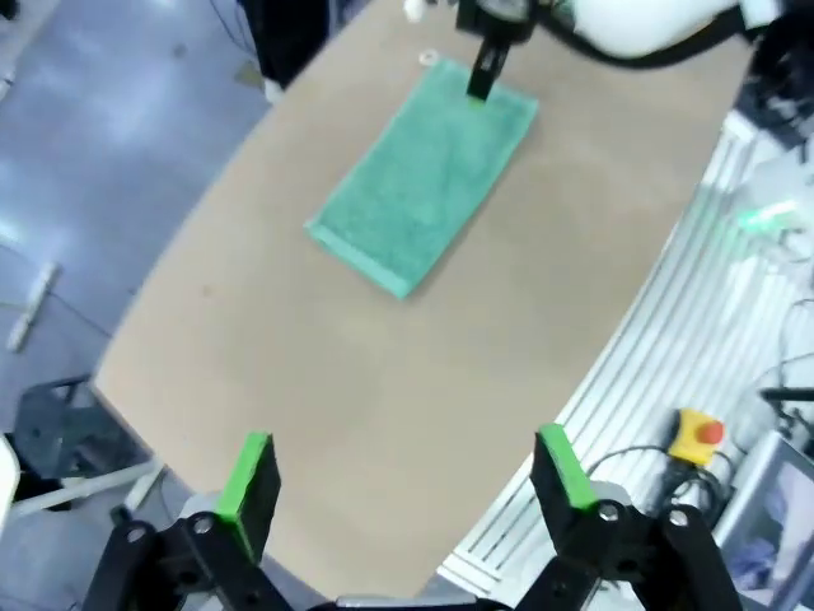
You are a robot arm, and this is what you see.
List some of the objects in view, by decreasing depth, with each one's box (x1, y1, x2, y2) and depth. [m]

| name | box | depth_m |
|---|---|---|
| green towel | [305, 60, 538, 298] | 0.616 |
| yellow emergency stop button | [668, 409, 725, 466] | 0.613 |

